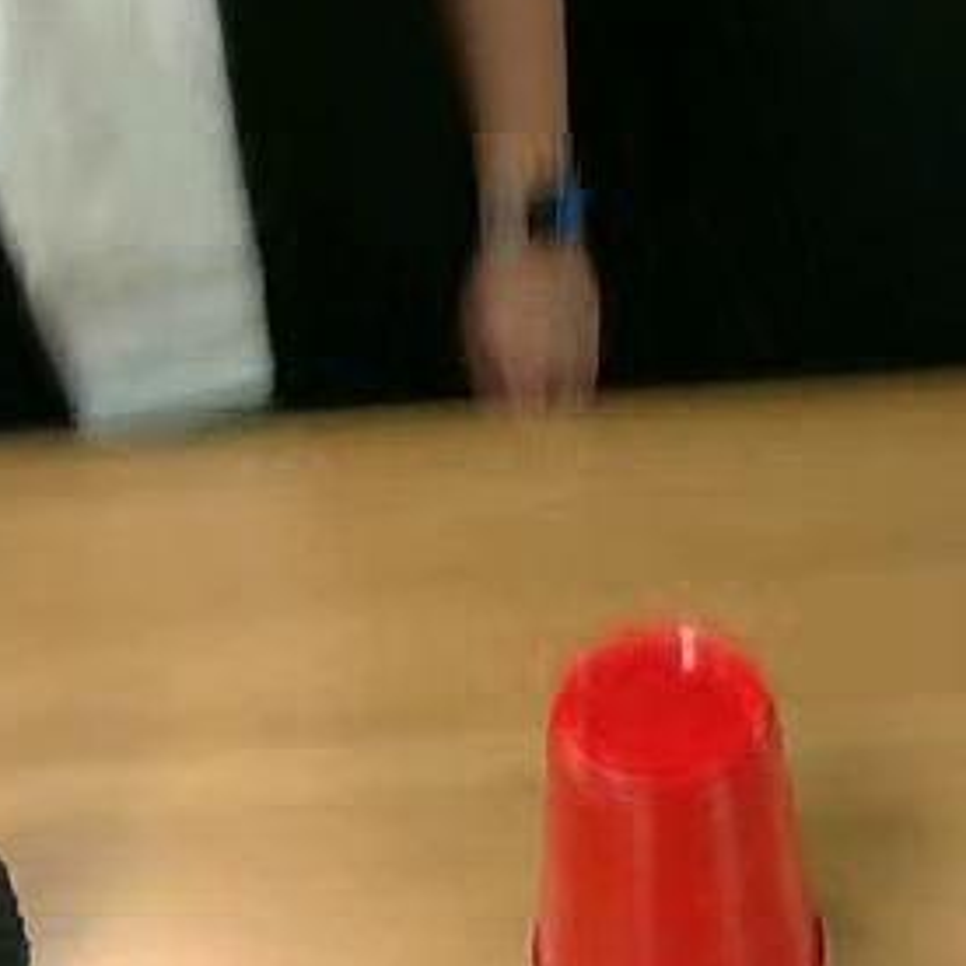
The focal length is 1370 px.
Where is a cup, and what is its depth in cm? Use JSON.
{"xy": [677, 936], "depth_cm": 38.0}
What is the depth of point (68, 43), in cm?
63.9
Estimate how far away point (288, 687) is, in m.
0.548
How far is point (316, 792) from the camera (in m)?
0.503
